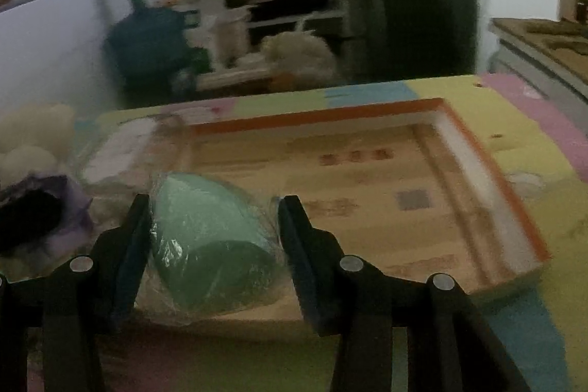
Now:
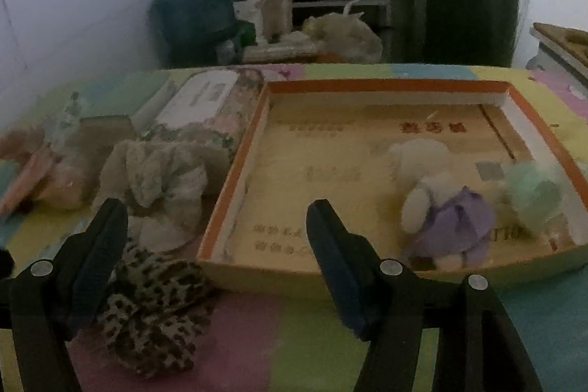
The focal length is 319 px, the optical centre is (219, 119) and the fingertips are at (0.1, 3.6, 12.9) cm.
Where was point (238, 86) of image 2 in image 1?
[153, 136]
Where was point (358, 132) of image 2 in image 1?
[279, 169]
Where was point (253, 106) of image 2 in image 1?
[170, 154]
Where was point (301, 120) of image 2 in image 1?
[225, 160]
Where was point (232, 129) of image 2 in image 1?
[141, 181]
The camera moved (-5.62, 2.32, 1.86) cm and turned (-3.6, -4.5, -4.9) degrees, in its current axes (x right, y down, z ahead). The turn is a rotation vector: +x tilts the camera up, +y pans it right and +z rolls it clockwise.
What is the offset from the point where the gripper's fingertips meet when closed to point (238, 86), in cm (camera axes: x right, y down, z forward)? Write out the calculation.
Match in image 1: (153, 136)
Lens distortion: small
Without the rotation = (153, 136) rotated by (3.6, 4.5, 4.9) degrees = (178, 111)
Parallax in x = 178 − 238 = -60 px
Pixels from centre = 178 − 219 = -41 px
Depth = (focal length × move right − pixels from centre × move ahead) / parallax = (319 × (-5.62) − (-41) × 1.86) / (-60) = (-1792.78 − (-76.26)) / (-60) = -1716.52 / (-60) = 28.6 cm
Right of the camera = (x − centre x) × depth / focal length = (238 − 219) × 28.6 / 319 = 1.7 cm
Down from the camera = (y − centre y) × depth / focal length = (86 − 119) × 28.6 / 319 = -3.0 cm
Offset = (right, down, depth) − fingertips = (1.7, -3.0, 28.6) − (0.1, 3.6, 12.9) = (1.6, -6.6, 15.7) cm
Between the fingers? no
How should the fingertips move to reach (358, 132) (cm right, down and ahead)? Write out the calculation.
Match in image 1: (279, 169)
Lens distortion: too large to triangulate
Estimated depth ≈ 28.3 cm
Right of the camera ≈ 13.3 cm
Down from the camera ≈ 1.3 cm
Offset = (right, down, depth) − fingertips = (13.3, 1.3, 28.3) − (0.1, 3.6, 12.9) = (13.2, -2.3, 15.4) cm
Between the fingers? no
